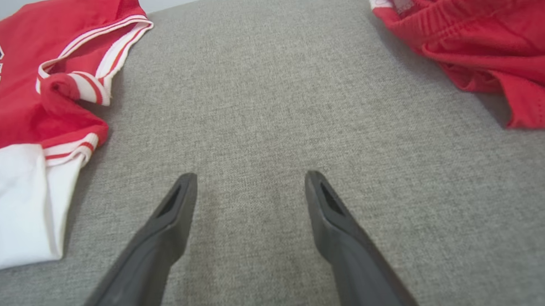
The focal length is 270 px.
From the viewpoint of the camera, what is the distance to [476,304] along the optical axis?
8.4cm

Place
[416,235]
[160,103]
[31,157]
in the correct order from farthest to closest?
[160,103]
[31,157]
[416,235]

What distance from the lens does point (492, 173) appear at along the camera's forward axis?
11.2 cm

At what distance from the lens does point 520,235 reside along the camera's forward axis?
0.312ft

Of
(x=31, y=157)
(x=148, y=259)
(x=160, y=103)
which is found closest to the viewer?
(x=148, y=259)

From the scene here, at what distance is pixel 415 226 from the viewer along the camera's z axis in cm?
10.3

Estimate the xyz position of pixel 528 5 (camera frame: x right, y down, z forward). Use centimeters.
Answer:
(10.3, -6.0, 11.2)

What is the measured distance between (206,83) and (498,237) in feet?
0.550

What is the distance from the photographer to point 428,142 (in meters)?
0.126

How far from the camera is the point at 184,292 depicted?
97 mm

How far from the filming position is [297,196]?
0.382 feet

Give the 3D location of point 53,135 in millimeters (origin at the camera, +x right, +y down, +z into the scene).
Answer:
(-131, -11, 155)

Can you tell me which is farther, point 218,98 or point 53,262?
point 218,98

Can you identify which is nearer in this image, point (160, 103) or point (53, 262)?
point (53, 262)

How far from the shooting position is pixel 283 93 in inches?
6.32

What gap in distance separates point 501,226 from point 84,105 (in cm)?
22.9

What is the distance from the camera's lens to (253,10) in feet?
0.816

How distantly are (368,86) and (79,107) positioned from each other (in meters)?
0.159

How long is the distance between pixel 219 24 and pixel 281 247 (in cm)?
20.7

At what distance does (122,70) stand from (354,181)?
7.55 inches

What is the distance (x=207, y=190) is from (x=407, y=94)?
11.4cm

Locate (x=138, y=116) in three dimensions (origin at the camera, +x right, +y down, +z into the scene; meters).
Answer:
(-0.083, -0.023, 0.166)

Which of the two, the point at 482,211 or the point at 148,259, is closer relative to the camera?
the point at 148,259
